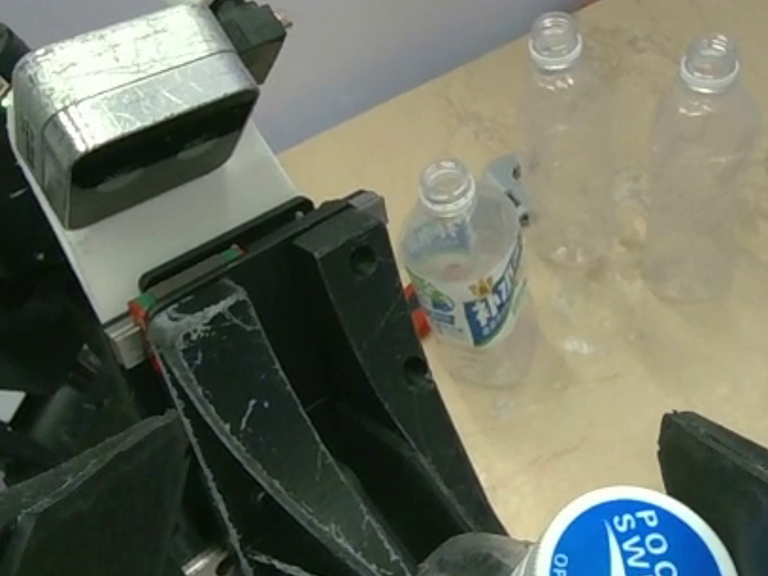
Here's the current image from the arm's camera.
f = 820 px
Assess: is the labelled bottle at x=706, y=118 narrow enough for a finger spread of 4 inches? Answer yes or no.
Yes.
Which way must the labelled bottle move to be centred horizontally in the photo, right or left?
Left.
